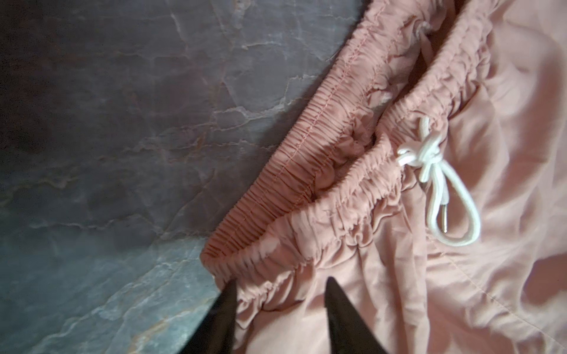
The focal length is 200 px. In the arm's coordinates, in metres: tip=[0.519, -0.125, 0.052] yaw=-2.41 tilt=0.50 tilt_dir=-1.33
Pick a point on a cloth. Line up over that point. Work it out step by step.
Cloth: pixel (329, 213)
Spot straight below the gripper: (275, 281)
Gap right in the image ≈ 0.030 m
Gap up in the image ≈ 0.031 m
Image right, in the arm's axes = (cos(yaw), sin(yaw)) = (cos(-2.41), sin(-2.41)) = (-0.744, -0.668)
Image up, in the arm's axes = (-sin(yaw), cos(yaw)) = (0.668, -0.744)
Move = gap right * image right + gap up * image up = 0.030 * (-0.744, -0.668) + 0.031 * (0.668, -0.744) = (-0.002, -0.043) m
Goal = tip + move = (0.519, -0.125) + (-0.002, -0.043) = (0.517, -0.168) m
Distance to move = sqrt((-0.002)^2 + (-0.043)^2) = 0.043 m
Lined up before moving (within 0.02 m)? 0.043 >= 0.02, so no
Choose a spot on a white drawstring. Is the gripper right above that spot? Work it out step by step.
White drawstring: pixel (418, 154)
Spot straight below the gripper: (275, 281)
Gap right in the image ≈ 0.088 m
Gap up in the image ≈ 0.062 m
Image right, in the arm's axes = (cos(yaw), sin(yaw)) = (cos(-2.41), sin(-2.41)) = (-0.744, -0.668)
Image up, in the arm's axes = (-sin(yaw), cos(yaw)) = (0.668, -0.744)
Move = gap right * image right + gap up * image up = 0.088 * (-0.744, -0.668) + 0.062 * (0.668, -0.744) = (-0.024, -0.105) m
Goal = tip + move = (0.519, -0.125) + (-0.024, -0.105) = (0.495, -0.230) m
Distance to move = sqrt((-0.024)^2 + (-0.105)^2) = 0.108 m
Lined up (within 0.02 m)? 0.108 >= 0.02, so no
